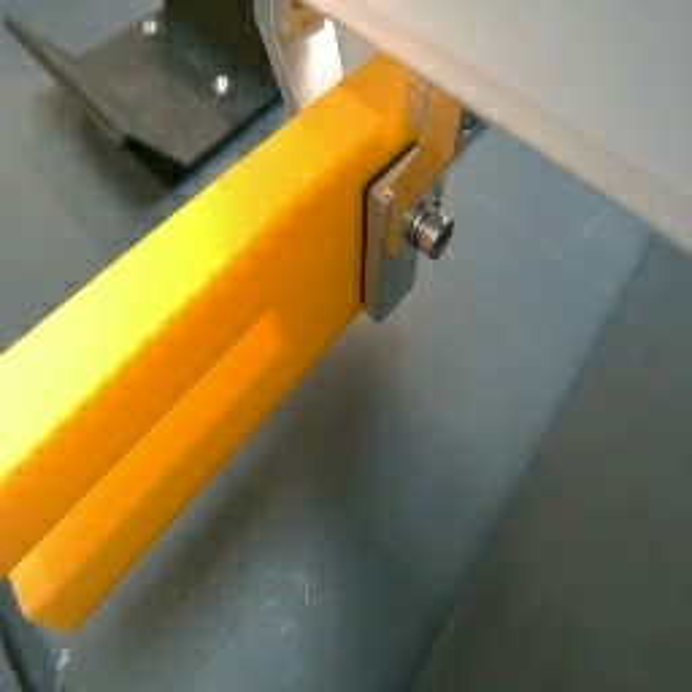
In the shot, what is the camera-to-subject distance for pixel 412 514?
6.34 inches

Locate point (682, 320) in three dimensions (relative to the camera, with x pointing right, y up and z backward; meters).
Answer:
(0.133, 0.007, -0.162)

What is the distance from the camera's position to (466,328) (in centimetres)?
19.7

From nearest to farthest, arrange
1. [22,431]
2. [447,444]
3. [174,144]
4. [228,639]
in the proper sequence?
[22,431]
[228,639]
[447,444]
[174,144]

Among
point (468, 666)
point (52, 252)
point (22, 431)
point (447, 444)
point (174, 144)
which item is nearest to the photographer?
point (22, 431)

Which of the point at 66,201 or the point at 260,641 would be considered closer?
the point at 260,641

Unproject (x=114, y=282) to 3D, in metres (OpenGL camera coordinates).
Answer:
(-0.054, 0.012, -0.101)

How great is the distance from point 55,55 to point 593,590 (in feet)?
1.024

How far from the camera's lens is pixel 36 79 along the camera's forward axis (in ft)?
0.909

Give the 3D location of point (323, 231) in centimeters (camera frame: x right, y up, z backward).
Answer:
(-0.4, 2.5, -12.3)

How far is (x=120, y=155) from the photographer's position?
24.6cm

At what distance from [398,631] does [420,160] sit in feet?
0.383

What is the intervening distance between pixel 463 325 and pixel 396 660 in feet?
0.362

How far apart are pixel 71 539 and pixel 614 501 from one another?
0.157 metres

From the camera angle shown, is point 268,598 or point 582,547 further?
point 268,598

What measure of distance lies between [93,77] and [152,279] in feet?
0.734

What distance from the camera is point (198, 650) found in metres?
0.142

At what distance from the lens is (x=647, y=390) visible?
5.89 inches

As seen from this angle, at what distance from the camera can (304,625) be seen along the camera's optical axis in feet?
0.477

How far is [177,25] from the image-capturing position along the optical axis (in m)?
0.288

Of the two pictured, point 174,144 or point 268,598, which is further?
point 174,144

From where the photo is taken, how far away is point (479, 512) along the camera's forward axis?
6.37 inches

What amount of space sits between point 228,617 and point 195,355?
0.080 metres
